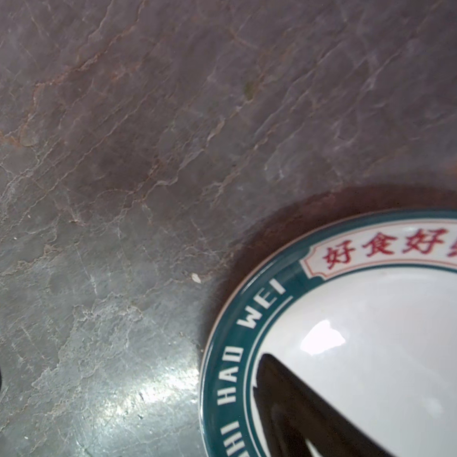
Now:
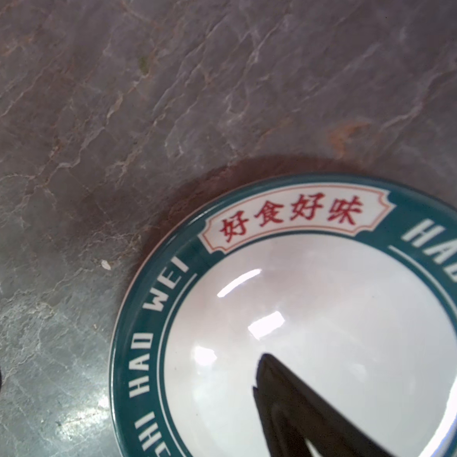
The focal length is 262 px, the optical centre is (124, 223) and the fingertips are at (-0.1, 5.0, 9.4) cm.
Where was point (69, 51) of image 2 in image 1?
[174, 77]
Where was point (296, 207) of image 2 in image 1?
[411, 240]
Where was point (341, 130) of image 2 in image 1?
out of view
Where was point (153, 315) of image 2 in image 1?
[245, 331]
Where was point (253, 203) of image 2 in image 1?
[364, 234]
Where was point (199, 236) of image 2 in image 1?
[300, 261]
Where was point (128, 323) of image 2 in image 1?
[221, 336]
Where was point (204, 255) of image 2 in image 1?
[302, 279]
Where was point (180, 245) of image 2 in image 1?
[281, 268]
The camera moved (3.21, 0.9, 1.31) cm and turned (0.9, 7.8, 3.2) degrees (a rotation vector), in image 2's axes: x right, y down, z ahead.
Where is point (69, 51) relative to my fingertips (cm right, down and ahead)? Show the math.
Same point in image 1: (174, 77)
Lens distortion: small
Corrected for the turn = (174, 77) rotated by (-0.9, -7.8, -3.2) degrees = (130, 83)
Disparity in x = 130 - 69 = 61 px
Pixels from centre = 130 - 124 = 6 px
Depth = (focal length * move right - pixels from centre * move ahead) / disparity = (262 * 3.21 - 6 * 1.31) / 61 = (841.02 - 7.86) / 61 = 833.16 / 61 = 13.7 cm
Right of the camera: about -2.9 cm
Down from the camera: about -8.5 cm
From the fingertips = (right, down, depth) - fingertips = (-2.9, -8.5, 13.7) - (-0.1, 5.0, 9.4) = (-2.8, -13.5, 4.3) cm
Between the fingers? no
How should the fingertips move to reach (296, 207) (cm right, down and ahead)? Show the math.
Same point in image 1: (411, 240)
Lens distortion: small
Corrected for the turn = (411, 240) rotated by (-0.9, -7.8, -3.2) degrees = (343, 229)
Disparity in x = 343 - 296 = 47 px
Pixels from centre = 343 - 124 = 219 px
Depth = (focal length * move right - pixels from centre * move ahead) / disparity = (262 * 3.21 - 219 * 1.31) / 47 = (841.02 - 286.89) / 47 = 554.13 / 47 = 11.8 cm
Right of the camera = (x - centre x) * depth / focal length = (296 - 124) * 11.8 / 262 = 7.7 cm
Down from the camera = (y - centre y) * depth / focal length = (207 - 223) * 11.8 / 262 = -0.7 cm
From the fingertips = (right, down, depth) - fingertips = (7.7, -0.7, 11.8) - (-0.1, 5.0, 9.4) = (7.8, -5.7, 2.4) cm
Between the fingers? no
